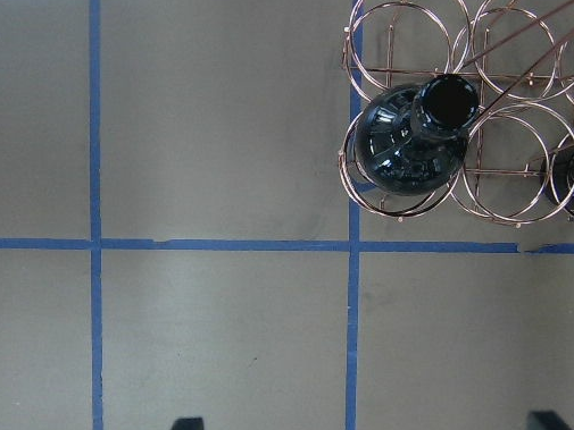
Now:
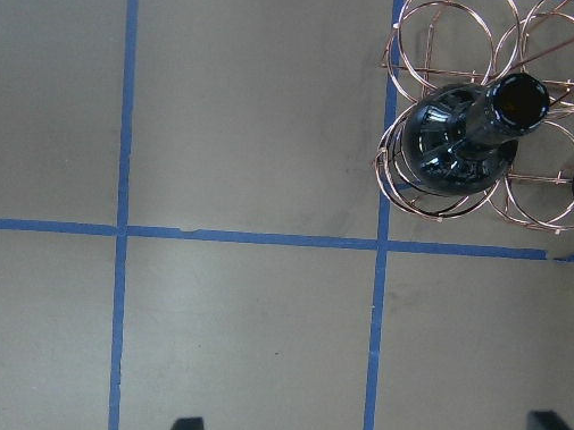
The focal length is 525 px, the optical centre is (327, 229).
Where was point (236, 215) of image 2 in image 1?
[208, 223]
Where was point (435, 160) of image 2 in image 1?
[387, 162]
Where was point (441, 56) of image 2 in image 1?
[402, 55]
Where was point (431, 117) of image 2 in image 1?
[380, 118]
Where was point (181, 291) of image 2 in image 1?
[157, 301]
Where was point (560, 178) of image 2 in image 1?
[528, 171]
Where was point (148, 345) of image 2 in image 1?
[127, 356]
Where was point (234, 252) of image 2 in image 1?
[208, 260]
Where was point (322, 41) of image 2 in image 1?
[284, 46]
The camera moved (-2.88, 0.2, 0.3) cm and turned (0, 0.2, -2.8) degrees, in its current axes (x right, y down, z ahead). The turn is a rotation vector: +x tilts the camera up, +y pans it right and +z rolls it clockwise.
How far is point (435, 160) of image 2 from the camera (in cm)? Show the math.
Match in image 1: (387, 162)
Lens distortion: small
Corrected for the turn = (387, 162) rotated by (0, -0.2, 2.8) degrees = (388, 165)
Parallax in x = 388 − 435 = -47 px
Pixels from centre = 388 − 327 = 61 px
Depth = (focal length × move right − pixels from centre × move ahead) ÷ parallax = (525 × (-2.88) − 61 × 0.3) ÷ (-47) = (-1512 − 18.3) ÷ (-47) = -1530.3 ÷ (-47) = 32.6 cm
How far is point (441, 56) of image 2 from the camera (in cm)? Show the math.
Match in image 1: (402, 55)
Lens distortion: small
Corrected for the turn = (402, 55) rotated by (0, -0.2, 2.8) degrees = (409, 59)
Parallax in x = 409 − 441 = -32 px
Pixels from centre = 409 − 327 = 82 px
Depth = (focal length × move right − pixels from centre × move ahead) ÷ parallax = (525 × (-2.88) − 82 × 0.3) ÷ (-32) = (-1512 − 24.6) ÷ (-32) = -1536.6 ÷ (-32) = 48.0 cm
